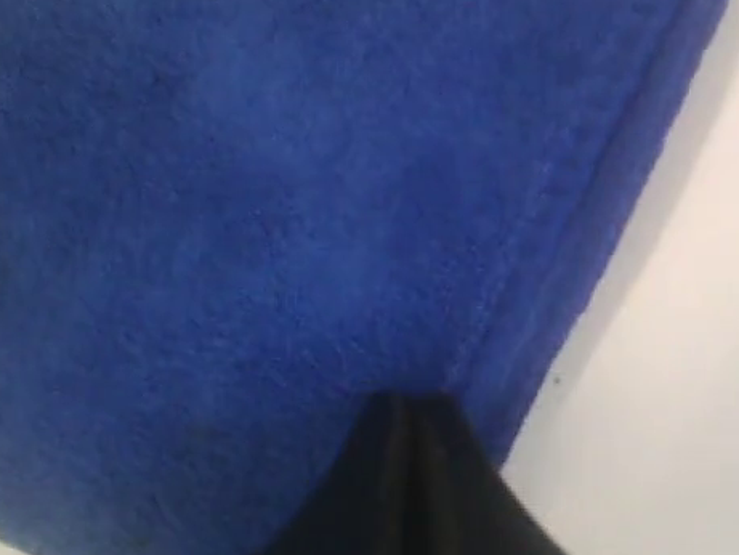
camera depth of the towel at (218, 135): 13.3 cm.
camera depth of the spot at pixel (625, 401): 13.1 cm.
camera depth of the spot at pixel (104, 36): 13.5 cm.
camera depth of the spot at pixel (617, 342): 13.1 cm.
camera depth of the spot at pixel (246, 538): 13.4 cm.
